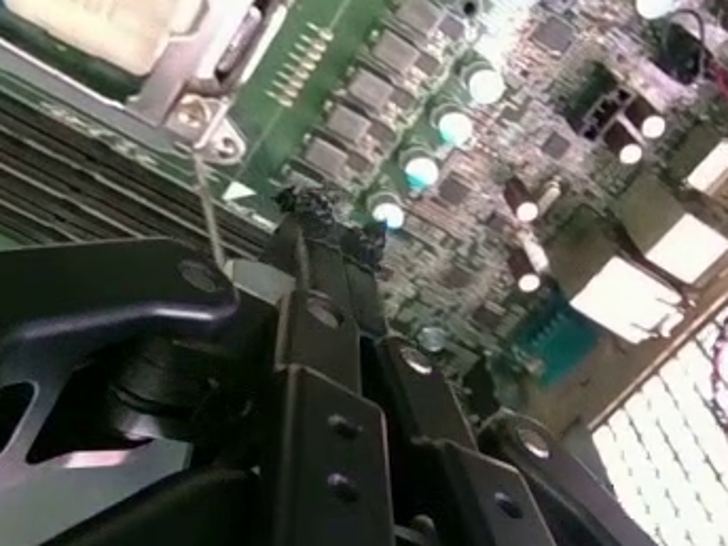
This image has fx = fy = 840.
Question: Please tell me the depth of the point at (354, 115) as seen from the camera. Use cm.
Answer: Roughly 21.1 cm.

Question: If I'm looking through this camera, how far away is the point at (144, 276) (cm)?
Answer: Roughly 10.4 cm.

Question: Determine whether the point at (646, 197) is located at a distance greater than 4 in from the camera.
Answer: Yes.

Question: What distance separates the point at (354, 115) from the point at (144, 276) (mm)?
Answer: Roughly 116 mm.

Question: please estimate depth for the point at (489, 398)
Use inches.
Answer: Roughly 9.6 in.

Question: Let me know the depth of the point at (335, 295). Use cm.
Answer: Roughly 13.3 cm.

